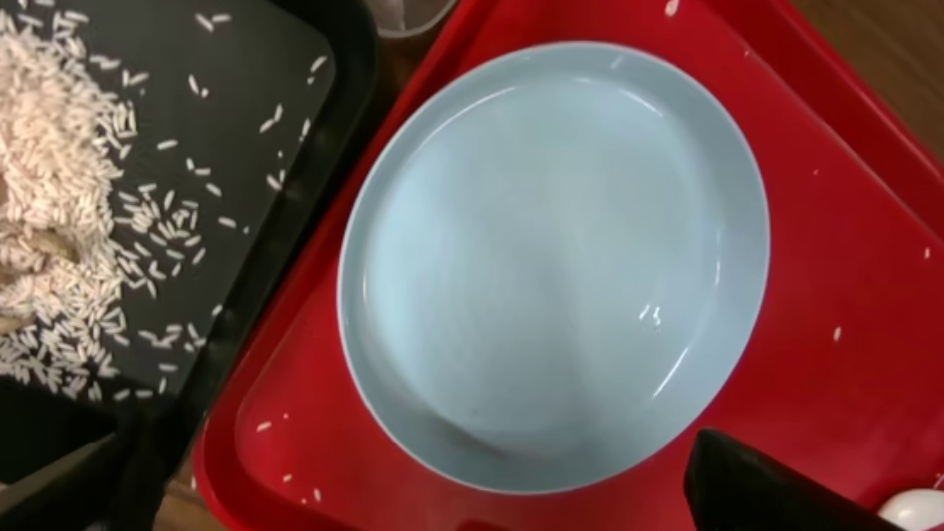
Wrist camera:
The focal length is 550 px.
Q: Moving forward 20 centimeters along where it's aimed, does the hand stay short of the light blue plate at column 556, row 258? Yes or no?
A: no
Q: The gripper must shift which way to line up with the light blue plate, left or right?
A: right
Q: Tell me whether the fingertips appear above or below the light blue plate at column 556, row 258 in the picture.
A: below
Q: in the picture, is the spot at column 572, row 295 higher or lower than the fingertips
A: higher
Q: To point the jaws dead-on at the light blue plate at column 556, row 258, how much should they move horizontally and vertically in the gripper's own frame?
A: right by 5.7 centimeters / down by 3.1 centimeters
